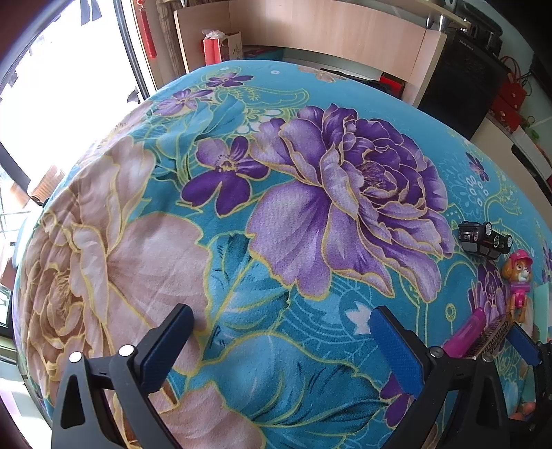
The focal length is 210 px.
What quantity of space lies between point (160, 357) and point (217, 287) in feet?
0.183

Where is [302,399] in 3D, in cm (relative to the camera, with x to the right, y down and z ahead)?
(1.2, 8.6, 9.3)

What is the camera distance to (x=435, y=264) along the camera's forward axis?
0.130 meters

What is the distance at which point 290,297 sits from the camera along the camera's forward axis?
119 millimetres

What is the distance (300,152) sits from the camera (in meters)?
0.166

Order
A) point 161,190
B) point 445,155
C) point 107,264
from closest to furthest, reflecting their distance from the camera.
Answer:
point 107,264, point 161,190, point 445,155

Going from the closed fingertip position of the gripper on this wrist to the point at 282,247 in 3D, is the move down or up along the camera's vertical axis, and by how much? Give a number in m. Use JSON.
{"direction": "up", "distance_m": 0.032}

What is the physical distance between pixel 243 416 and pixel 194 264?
9.8 cm

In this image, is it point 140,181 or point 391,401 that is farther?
point 140,181

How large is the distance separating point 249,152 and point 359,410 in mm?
199

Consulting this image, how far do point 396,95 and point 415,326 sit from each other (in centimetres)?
134.1

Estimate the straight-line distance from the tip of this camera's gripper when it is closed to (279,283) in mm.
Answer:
14

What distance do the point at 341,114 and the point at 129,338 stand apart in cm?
27.9

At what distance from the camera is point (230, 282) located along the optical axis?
0.397ft

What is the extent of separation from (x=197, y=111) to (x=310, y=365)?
0.848 ft

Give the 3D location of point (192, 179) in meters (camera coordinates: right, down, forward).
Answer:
(-0.068, -0.050, 0.150)

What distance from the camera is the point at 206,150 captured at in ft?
0.512

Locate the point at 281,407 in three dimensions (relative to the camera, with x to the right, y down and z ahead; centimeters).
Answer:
(0.1, 9.0, 9.2)

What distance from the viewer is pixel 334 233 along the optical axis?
0.452 ft

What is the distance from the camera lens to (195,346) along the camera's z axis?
104 mm

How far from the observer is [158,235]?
0.435 feet

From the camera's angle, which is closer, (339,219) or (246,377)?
(246,377)

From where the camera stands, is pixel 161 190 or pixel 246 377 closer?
pixel 246 377

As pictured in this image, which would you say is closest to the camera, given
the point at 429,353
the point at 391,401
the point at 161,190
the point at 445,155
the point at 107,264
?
the point at 429,353

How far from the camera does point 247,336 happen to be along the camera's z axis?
0.109 meters

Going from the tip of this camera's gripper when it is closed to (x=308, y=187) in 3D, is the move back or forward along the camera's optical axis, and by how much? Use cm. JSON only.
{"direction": "forward", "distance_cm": 2.1}

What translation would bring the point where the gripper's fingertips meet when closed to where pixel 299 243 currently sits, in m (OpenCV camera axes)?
(0.013, -0.035, 0.004)
